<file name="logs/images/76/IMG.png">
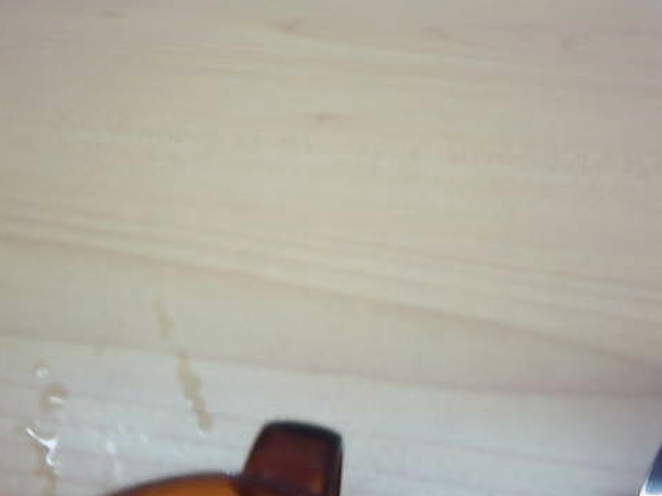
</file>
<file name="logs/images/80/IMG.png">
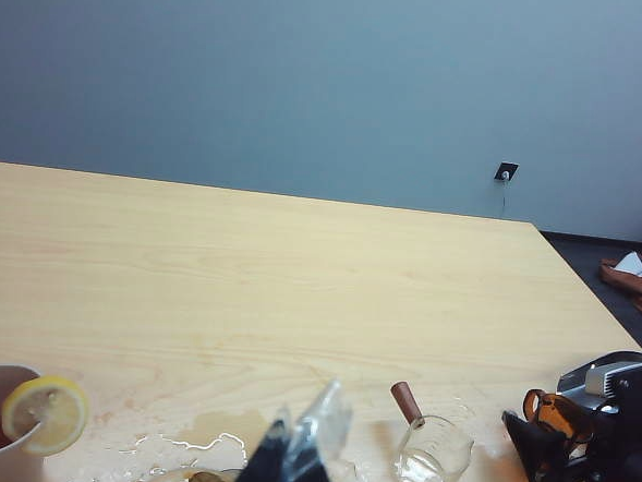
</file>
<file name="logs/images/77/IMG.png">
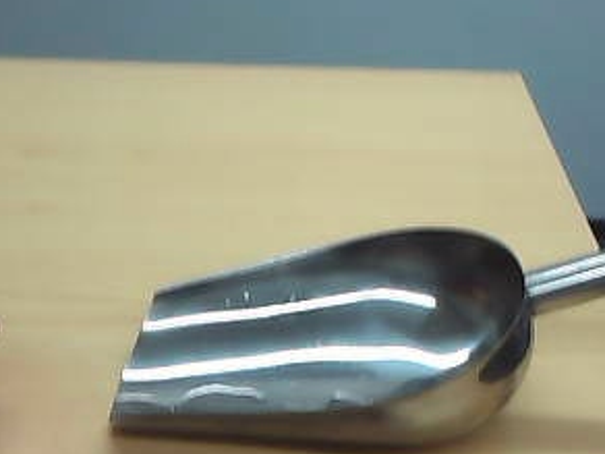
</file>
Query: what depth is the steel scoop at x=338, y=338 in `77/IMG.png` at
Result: It's roughly 39.5 centimetres from the lens.
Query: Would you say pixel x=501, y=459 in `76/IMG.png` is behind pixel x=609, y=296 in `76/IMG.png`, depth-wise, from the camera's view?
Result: nope
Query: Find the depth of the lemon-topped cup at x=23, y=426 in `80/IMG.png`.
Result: Roughly 33.9 centimetres from the viewpoint.
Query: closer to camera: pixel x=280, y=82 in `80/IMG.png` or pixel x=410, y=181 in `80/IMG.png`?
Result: Pixel x=280, y=82 in `80/IMG.png` is closest.
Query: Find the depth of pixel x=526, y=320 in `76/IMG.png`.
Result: Maybe 17.7 centimetres.
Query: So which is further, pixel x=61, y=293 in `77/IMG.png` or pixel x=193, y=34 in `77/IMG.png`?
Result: Pixel x=193, y=34 in `77/IMG.png` is the farther one.
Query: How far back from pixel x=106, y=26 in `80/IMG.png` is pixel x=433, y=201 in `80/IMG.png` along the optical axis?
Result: 73.2 centimetres, approximately.
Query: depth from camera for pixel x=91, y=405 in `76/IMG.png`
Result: It's 15.3 centimetres away.
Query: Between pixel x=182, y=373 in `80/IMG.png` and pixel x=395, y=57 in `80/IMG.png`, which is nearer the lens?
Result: Pixel x=182, y=373 in `80/IMG.png` sits closer.
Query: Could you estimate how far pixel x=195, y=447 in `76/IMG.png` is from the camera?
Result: 14.5 centimetres or so.
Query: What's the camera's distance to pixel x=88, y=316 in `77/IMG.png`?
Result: It's about 44.8 centimetres away.
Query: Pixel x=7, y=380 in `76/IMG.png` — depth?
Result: The camera is 15.8 centimetres from pixel x=7, y=380 in `76/IMG.png`.
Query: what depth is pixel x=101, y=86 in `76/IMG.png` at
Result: It's roughly 27.0 centimetres from the lens.
